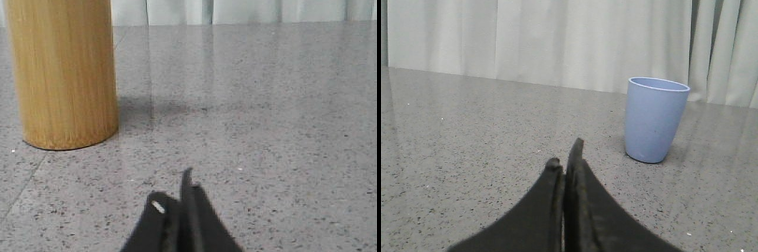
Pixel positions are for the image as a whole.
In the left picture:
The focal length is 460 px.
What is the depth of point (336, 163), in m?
0.330
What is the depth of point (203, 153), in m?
0.353
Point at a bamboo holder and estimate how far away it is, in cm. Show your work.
Position in the image: (62, 58)
Edge pixels: (13, 63), (112, 54)
Size in the image = sqrt((112 - 13)^2 + (63 - 54)^2) = 99 px
Real size ≈ 7.5 cm
Distance from the camera = focal length * real size / size in the image = 460 * 7.5 / 99 = 34.8 cm
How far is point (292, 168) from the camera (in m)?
0.327
